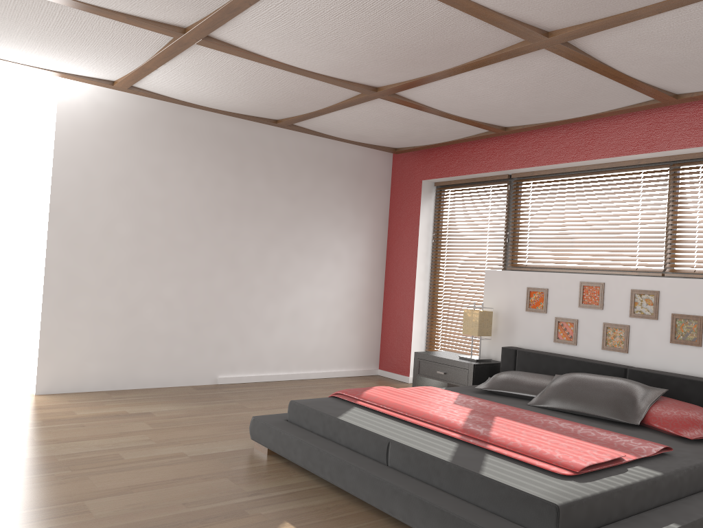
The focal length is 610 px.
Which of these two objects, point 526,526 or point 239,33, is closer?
point 526,526

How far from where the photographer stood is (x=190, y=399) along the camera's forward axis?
486 centimetres

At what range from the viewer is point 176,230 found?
5.28 m

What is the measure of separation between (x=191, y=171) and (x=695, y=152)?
397 centimetres

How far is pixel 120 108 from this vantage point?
4.97 meters

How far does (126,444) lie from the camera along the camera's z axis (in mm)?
3558

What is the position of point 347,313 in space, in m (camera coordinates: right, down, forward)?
(-0.04, 0.52, 6.41)

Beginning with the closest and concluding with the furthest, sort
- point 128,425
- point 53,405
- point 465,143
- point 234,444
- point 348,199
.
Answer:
point 234,444 → point 128,425 → point 53,405 → point 465,143 → point 348,199

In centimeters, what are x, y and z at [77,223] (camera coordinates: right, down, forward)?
(-216, -32, 479)

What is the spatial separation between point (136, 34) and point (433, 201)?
12.0 ft

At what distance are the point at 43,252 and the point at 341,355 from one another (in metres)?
3.01

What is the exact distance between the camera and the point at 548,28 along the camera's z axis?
10.2 ft

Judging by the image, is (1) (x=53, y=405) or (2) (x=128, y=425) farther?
(1) (x=53, y=405)

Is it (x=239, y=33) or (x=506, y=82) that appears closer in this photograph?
(x=239, y=33)

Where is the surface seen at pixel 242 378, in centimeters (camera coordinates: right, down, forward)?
(-101, 106, 567)

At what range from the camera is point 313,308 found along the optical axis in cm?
615

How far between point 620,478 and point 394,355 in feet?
13.2

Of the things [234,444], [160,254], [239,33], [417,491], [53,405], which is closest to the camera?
[417,491]

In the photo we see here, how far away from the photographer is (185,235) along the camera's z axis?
5.32m

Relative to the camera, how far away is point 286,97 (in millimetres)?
4434

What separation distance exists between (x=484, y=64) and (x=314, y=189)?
9.25 ft

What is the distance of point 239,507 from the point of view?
8.99ft

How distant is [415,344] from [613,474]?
3.77 metres
